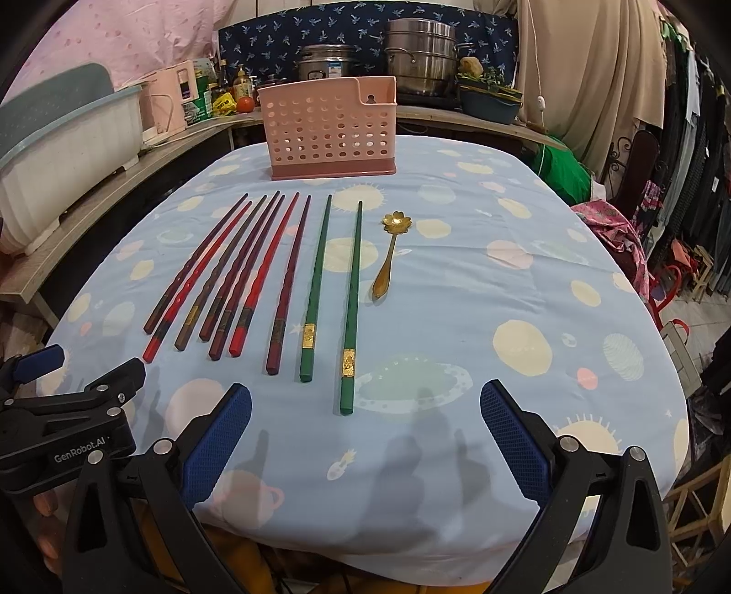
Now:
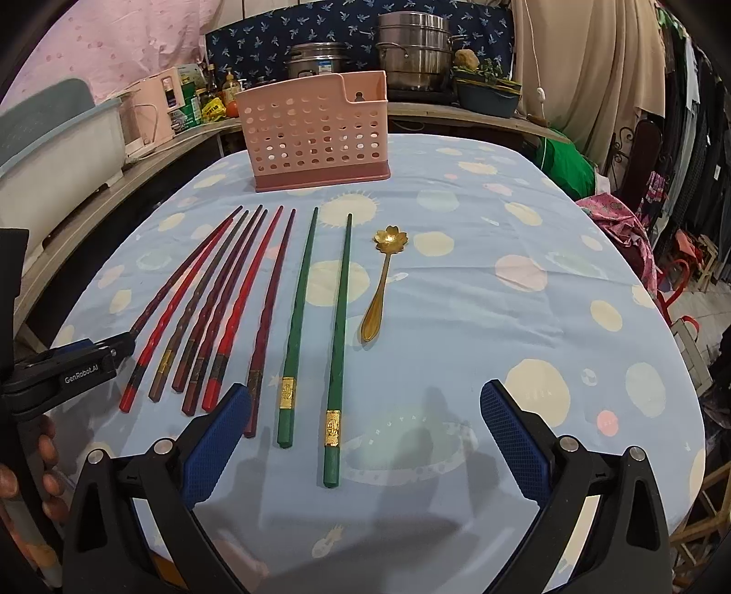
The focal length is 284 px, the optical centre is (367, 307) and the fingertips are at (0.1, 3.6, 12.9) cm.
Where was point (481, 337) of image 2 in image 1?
[472, 301]
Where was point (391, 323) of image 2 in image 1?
[397, 286]
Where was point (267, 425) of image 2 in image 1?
[290, 363]
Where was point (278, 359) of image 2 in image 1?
[299, 312]
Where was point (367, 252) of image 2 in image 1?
[375, 232]
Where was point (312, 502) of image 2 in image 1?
[327, 429]
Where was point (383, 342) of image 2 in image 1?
[390, 300]
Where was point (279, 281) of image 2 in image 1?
[298, 252]
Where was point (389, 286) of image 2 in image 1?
[395, 258]
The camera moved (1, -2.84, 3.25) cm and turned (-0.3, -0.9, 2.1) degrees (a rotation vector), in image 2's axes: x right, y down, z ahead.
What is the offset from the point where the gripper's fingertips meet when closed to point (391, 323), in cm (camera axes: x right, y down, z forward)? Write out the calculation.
Same point in image 1: (397, 286)
Lens distortion: small
Without the rotation = (397, 286) rotated by (0.3, 0.9, -2.1) degrees = (401, 283)
Disparity in y = 283 - 323 = -40 px
Pixels from centre = 283 - 307 = -24 px
Depth = (focal length * move down - pixels from centre * move ahead) / disparity = (284 * (-2.84) - (-24) * 3.25) / (-40) = (-806.56 - (-78)) / (-40) = -728.56 / (-40) = 18.2 cm
Right of the camera = (x - centre x) * depth / focal length = (391 - 367) * 18.2 / 284 = 1.5 cm
Down from the camera = (y - centre y) * depth / focal length = (323 - 307) * 18.2 / 284 = 1.0 cm
From the fingertips = (right, down, depth) - fingertips = (1.5, 1.0, 18.2) - (0.1, 3.6, 12.9) = (1.4, -2.6, 5.3) cm
Between the fingers? no
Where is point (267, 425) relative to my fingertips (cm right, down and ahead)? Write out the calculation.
Same point in image 1: (290, 363)
Lens distortion: too large to triangulate
Estimated depth: about 14.0 cm
Right of the camera: about -5.5 cm
Down from the camera: about 6.5 cm
From the fingertips = (right, down, depth) - fingertips = (-5.5, 6.5, 14.0) - (0.1, 3.6, 12.9) = (-5.6, 2.9, 1.1) cm
Between the fingers? no
